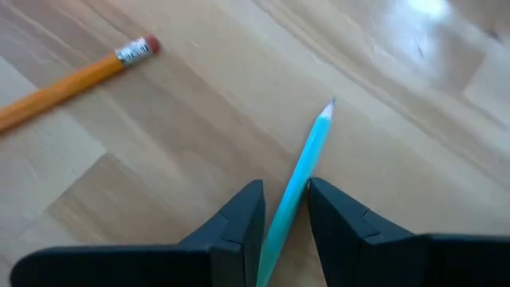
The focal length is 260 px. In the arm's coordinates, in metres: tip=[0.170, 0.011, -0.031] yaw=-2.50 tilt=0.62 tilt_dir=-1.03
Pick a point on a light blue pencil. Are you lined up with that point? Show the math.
Light blue pencil: pixel (307, 160)
Spot straight below the gripper: (284, 187)
Gap right in the picture ≈ 0.007 m
Gap up in the picture ≈ 0.009 m
Picture right, in the arm's axes = (cos(yaw), sin(yaw)) = (cos(-2.50), sin(-2.50)) = (-0.801, -0.598)
Picture up, in the arm's axes = (-sin(yaw), cos(yaw)) = (0.598, -0.801)
Move = gap right · picture right + gap up · picture up = 0.007 · (-0.801, -0.598) + 0.009 · (0.598, -0.801) = (0.000, -0.011) m
Target = tip + move = (0.170, 0.011) + (0.000, -0.011) = (0.170, 0.000) m
Length of the move = √(0.000² + (-0.011)²) = 0.011 m
Lined up (within 0.02 m)? 0.011 < 0.02, so yes
